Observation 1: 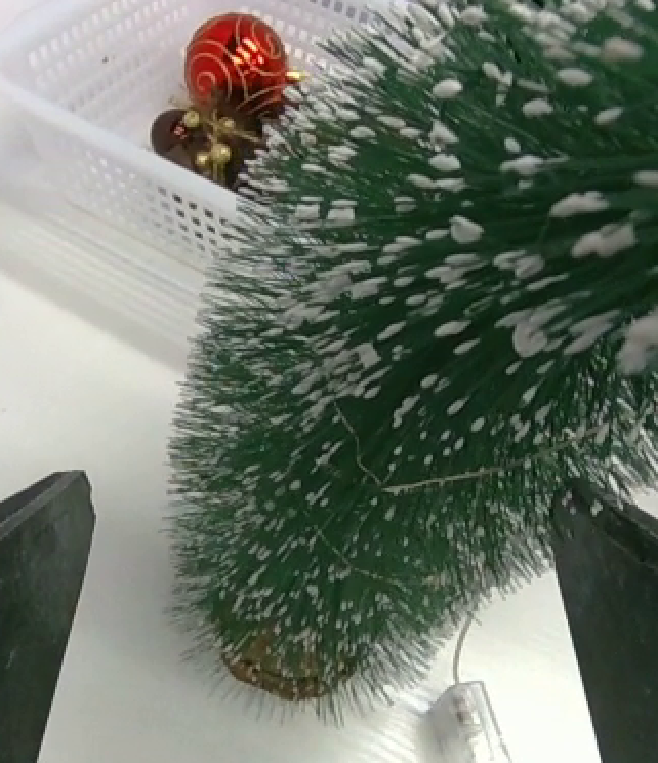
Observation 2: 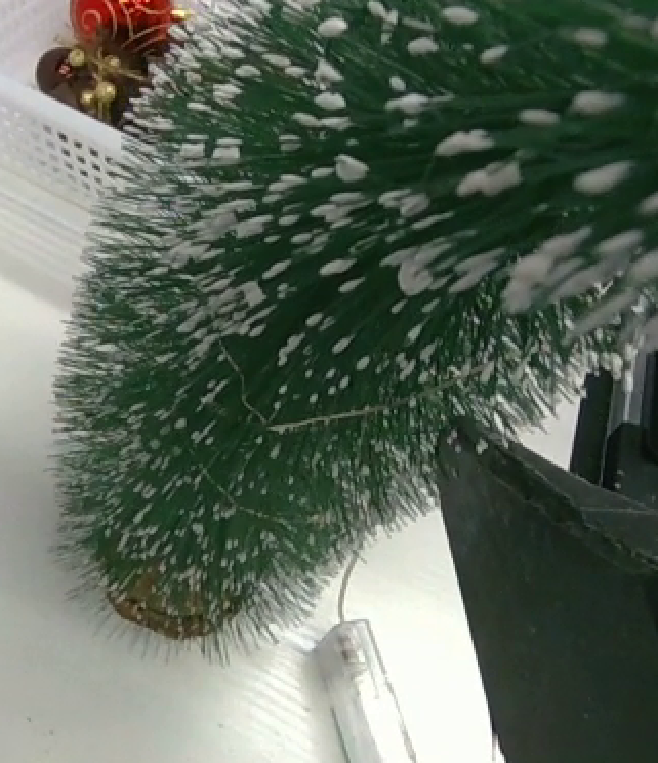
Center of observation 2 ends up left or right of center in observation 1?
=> right
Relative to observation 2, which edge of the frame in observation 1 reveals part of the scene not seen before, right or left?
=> left
